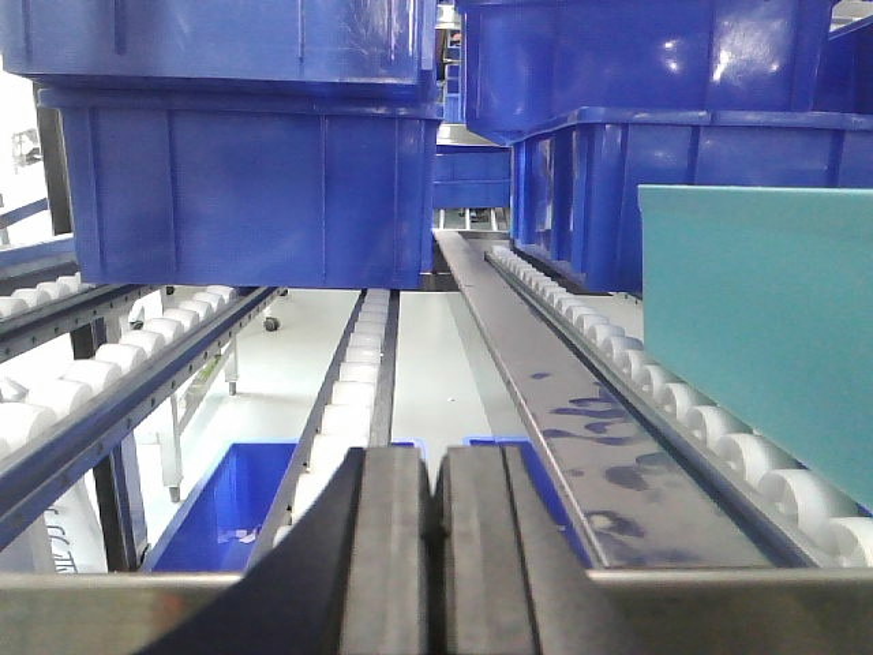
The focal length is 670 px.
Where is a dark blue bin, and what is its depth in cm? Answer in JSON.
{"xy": [198, 187], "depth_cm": 59.6}
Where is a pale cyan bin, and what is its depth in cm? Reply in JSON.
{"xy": [759, 273], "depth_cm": 30.9}
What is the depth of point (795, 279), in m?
0.287
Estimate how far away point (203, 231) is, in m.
0.611
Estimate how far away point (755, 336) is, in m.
0.305
